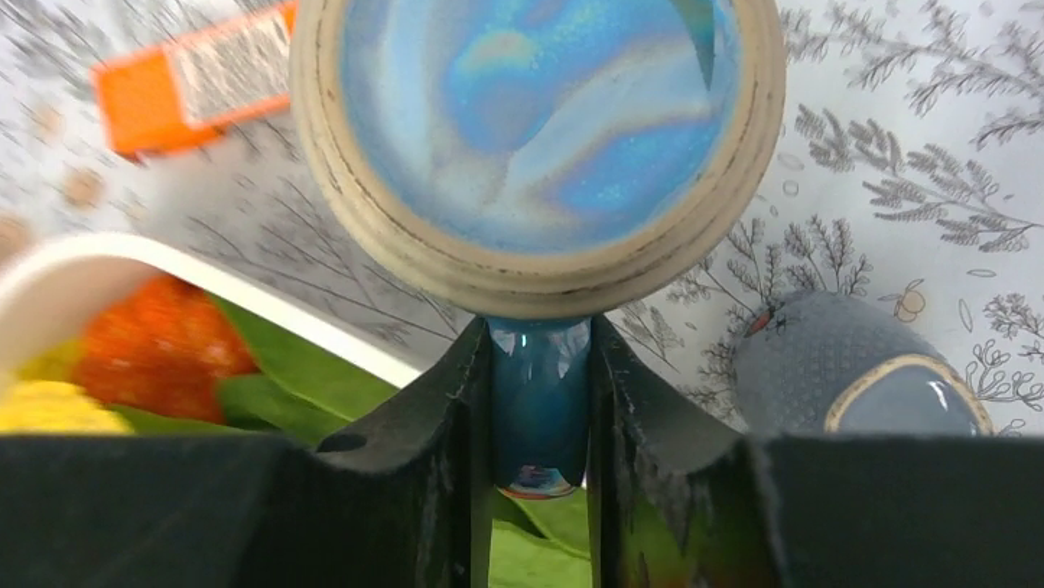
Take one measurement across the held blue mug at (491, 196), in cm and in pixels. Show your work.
Actual size ≈ 6.7 cm
Opposite edges: (325, 196), (750, 196)
Size in pixels = 750 − 325 = 425 px
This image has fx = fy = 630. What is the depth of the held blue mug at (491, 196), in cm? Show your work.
Distance from the camera = focal length × actual size / size in pixels = 630 × 6.7 / 425 = 9.9 cm
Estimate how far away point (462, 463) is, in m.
0.090
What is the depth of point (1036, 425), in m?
0.255
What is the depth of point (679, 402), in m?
0.090
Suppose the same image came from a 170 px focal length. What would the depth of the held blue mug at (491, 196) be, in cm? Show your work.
Distance from the camera = focal length × actual size / size in pixels = 170 × 6.7 / 425 = 2.7 cm
